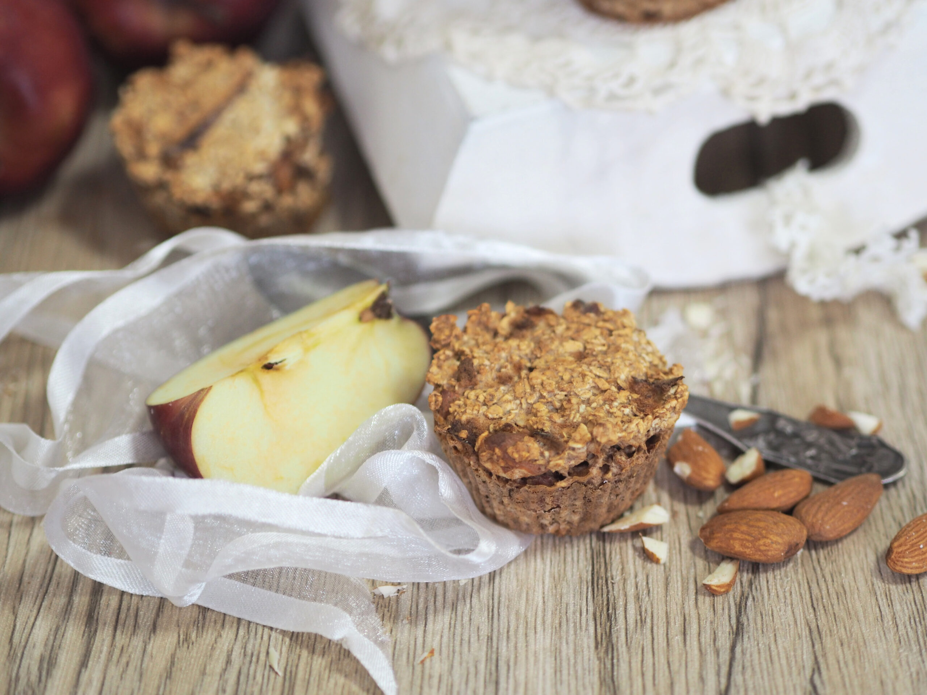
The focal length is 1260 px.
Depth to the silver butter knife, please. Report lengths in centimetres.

28.9 cm.

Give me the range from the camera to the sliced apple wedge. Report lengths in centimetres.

27.0 cm.

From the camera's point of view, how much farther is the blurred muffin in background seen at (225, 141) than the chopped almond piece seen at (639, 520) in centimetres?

5.6 cm.

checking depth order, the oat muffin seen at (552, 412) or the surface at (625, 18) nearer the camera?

The oat muffin seen at (552, 412).

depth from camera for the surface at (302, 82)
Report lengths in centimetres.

35.0 cm.

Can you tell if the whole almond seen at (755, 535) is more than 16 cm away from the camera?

Yep.

